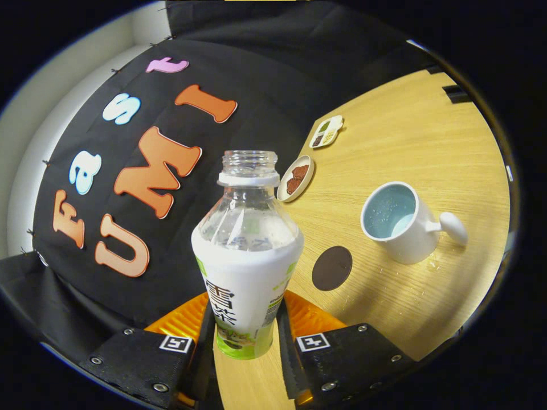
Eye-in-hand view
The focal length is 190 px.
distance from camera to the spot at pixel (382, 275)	24 cm
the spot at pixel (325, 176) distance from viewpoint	58 cm
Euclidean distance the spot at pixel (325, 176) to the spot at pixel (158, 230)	67 cm
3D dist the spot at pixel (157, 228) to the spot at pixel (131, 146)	45 cm
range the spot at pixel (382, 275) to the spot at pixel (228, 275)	27 cm
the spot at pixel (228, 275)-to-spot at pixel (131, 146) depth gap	53 cm
